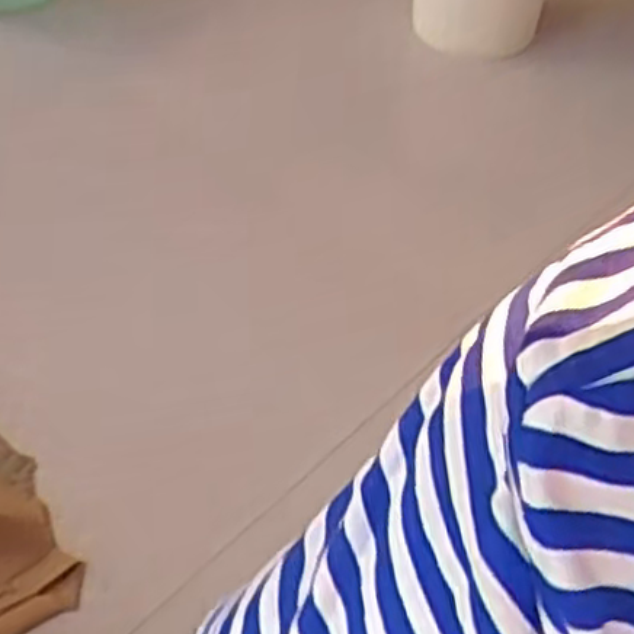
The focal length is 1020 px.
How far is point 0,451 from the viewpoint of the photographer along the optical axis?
3.764ft

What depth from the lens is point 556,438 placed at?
22.4 centimetres

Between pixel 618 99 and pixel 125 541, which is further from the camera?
pixel 618 99

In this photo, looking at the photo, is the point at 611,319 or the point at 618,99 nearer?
the point at 611,319

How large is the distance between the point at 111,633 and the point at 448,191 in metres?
1.06

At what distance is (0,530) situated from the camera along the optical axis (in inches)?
42.93

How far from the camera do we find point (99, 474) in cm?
117.3

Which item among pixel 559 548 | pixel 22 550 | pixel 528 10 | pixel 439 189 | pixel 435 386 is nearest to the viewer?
pixel 559 548

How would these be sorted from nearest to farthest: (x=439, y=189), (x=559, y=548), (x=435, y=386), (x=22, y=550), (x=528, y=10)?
(x=559, y=548), (x=435, y=386), (x=22, y=550), (x=528, y=10), (x=439, y=189)

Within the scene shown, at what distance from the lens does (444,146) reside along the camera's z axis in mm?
1766

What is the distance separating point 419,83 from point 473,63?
10.2 centimetres

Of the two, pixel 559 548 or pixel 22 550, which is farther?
pixel 22 550

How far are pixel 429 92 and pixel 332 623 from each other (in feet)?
4.83

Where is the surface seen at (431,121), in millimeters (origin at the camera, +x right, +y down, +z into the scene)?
(193, -331, 1717)

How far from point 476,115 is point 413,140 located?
118 mm

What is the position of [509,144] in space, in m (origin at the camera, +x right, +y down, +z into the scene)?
(0.343, -0.307, 1.808)

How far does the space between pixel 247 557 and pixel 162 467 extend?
0.21 meters

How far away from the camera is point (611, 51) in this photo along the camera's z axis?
175.7 cm

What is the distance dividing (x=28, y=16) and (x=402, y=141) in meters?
0.72

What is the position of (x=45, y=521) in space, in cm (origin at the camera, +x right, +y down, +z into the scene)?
(-29.3, 22.0, 110.7)

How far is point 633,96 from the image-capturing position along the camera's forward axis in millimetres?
1825

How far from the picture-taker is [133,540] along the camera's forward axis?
3.618ft

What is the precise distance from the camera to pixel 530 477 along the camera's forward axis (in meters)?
0.23
